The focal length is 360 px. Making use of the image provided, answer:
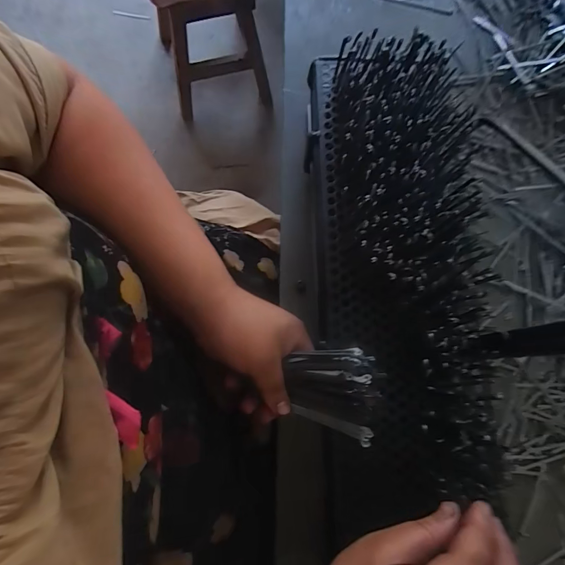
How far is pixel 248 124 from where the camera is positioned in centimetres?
100.1

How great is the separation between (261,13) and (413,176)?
1.05m

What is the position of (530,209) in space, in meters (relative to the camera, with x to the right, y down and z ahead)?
(0.301, -0.088, 0.445)

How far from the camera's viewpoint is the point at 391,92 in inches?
12.97

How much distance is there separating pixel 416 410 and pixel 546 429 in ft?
0.60

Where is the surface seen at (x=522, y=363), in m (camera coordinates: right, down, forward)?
(0.257, 0.087, 0.386)

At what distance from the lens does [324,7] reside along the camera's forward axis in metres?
0.50

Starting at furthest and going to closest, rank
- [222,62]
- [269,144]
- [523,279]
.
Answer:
[269,144], [222,62], [523,279]

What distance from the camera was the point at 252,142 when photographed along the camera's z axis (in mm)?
1022

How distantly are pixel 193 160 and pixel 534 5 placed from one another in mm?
801

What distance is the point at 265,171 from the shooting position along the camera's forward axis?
40.85 inches

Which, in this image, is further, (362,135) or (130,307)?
(362,135)

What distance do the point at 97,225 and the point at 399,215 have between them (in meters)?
0.23

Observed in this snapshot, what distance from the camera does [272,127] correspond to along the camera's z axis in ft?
3.29

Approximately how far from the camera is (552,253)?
1.410 feet

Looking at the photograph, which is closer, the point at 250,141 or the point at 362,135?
the point at 362,135

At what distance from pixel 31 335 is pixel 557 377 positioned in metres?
0.47

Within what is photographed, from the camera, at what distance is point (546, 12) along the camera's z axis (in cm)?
50.0

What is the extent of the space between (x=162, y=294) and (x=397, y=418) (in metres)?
0.22

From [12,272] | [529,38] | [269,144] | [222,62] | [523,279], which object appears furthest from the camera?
[269,144]

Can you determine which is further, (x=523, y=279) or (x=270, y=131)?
(x=270, y=131)

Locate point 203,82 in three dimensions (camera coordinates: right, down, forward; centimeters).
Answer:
(-20.0, -50.2, 94.1)

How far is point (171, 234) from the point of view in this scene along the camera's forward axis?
29.5cm
